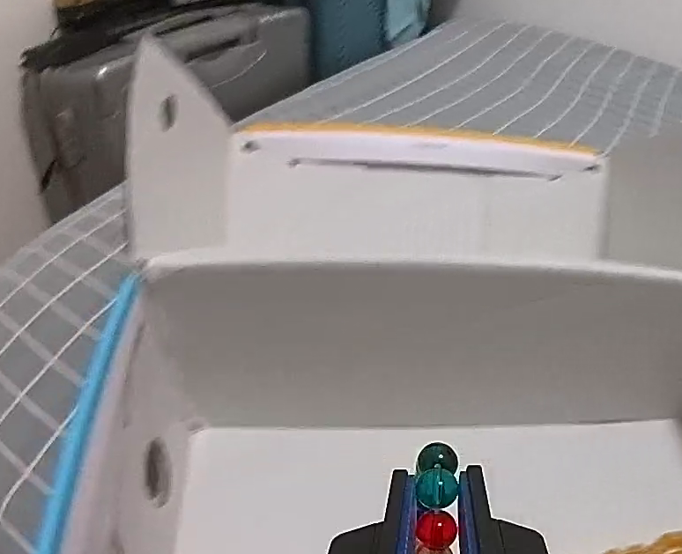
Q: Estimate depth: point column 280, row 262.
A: 24.0 cm
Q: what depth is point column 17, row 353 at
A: 35.7 cm
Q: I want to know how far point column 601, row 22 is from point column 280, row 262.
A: 116.1 cm
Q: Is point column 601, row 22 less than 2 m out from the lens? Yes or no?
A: yes
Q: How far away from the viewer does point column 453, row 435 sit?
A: 30.4 cm
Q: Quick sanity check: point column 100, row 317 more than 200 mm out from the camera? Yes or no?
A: yes
